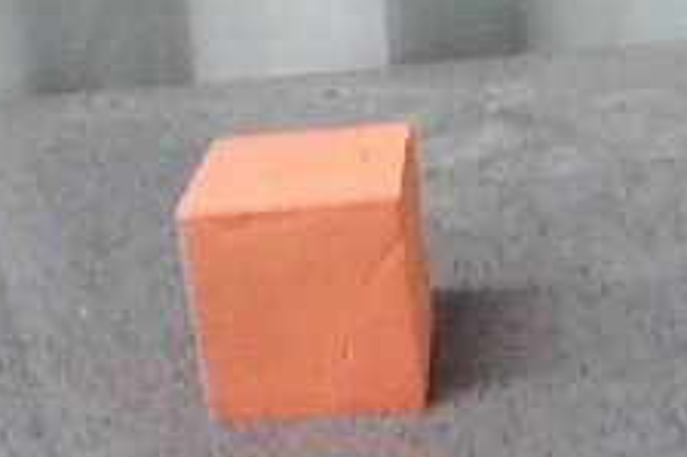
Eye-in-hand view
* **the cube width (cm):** 6
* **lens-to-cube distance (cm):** 39
